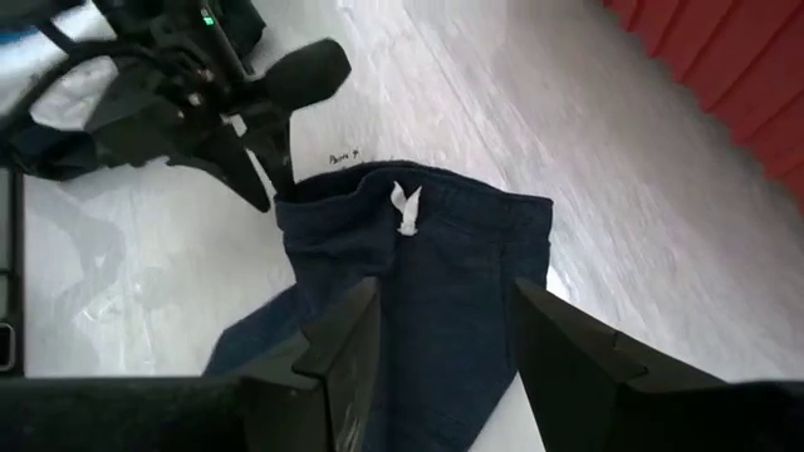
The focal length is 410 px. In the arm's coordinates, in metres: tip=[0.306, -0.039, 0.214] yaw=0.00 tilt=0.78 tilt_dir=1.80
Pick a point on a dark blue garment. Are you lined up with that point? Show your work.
Dark blue garment: pixel (447, 269)
Spot straight below the gripper: (480, 359)
Error right in the picture ≈ -0.020 m
Error up in the picture ≈ 0.066 m
Picture right, in the arm's axes = (cos(yaw), sin(yaw)) = (cos(0.00), sin(0.00)) = (1.000, 0.000)
Picture up, in the arm's axes = (-sin(yaw), cos(yaw)) = (0.000, 1.000)
Move = error right × picture right + error up × picture up = -0.020 × (1.000, 0.000) + 0.066 × (0.000, 1.000) = (-0.020, 0.066) m
Goal = tip + move = (0.306, -0.039) + (-0.020, 0.066) = (0.286, 0.027) m
Distance to move = √((-0.020)² + 0.066²) = 0.069 m
Lined up (within 0.02 m)? 0.069 ≥ 0.02, so no
